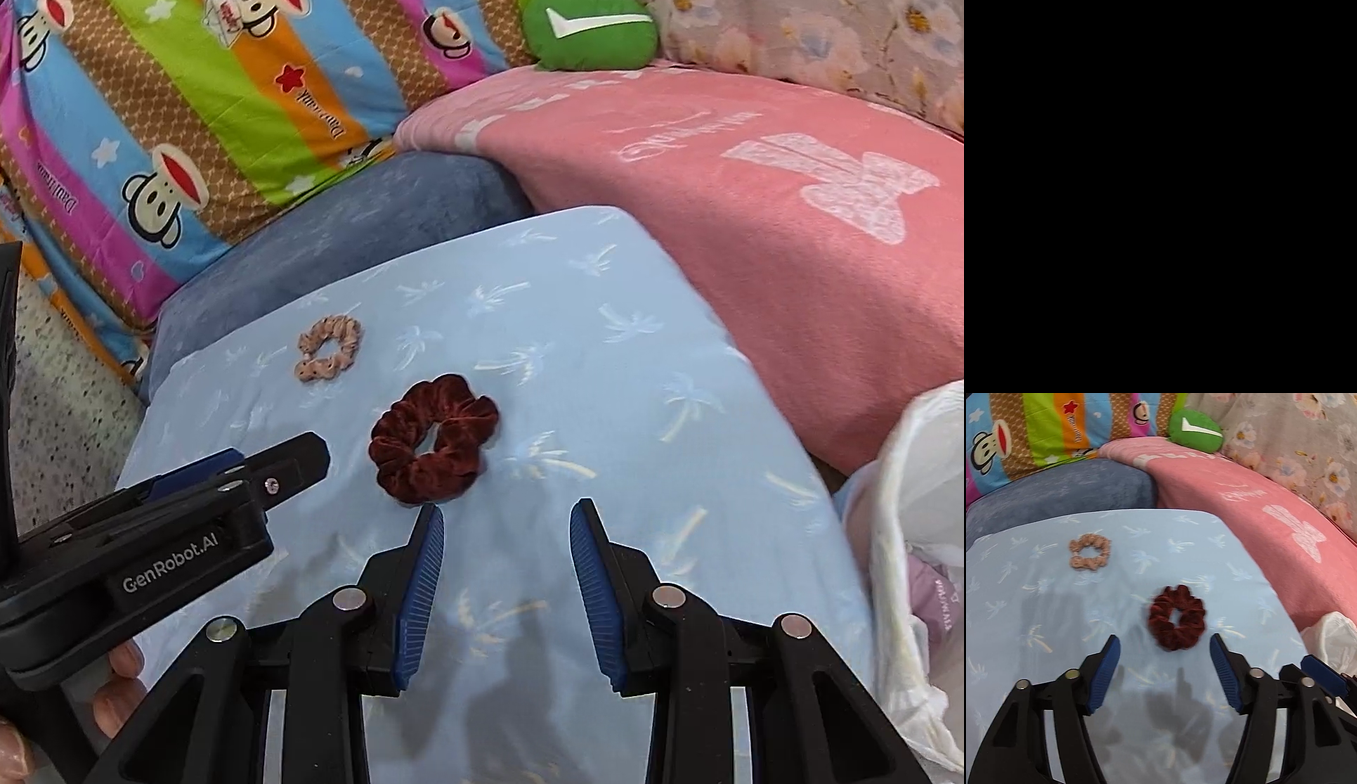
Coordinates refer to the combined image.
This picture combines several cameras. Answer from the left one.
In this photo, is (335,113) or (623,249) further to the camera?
(335,113)

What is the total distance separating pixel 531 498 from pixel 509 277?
0.709 feet

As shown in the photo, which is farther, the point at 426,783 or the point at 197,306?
the point at 197,306

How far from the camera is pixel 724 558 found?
6.86 inches

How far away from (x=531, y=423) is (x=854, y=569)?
208mm

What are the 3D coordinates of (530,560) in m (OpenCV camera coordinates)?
(0.024, 0.085, 0.208)

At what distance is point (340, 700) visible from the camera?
51 millimetres

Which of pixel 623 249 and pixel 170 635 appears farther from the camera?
pixel 623 249

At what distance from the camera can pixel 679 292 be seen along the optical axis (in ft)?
1.008

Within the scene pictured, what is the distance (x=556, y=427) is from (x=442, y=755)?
195 millimetres

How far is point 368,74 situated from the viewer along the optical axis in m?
0.759

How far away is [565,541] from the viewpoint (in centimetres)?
20.9

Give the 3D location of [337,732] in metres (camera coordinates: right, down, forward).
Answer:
(-0.022, 0.048, 0.045)

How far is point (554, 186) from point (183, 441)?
22.23 inches

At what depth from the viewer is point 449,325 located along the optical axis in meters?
0.358

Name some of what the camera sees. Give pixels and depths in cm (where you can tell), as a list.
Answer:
- green pillow [589,25]
- striped monkey-print cushion [186,92]
- pink blanket [821,218]: 25.4 cm

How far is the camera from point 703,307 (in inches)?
11.40

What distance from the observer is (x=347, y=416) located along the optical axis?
12.65 inches
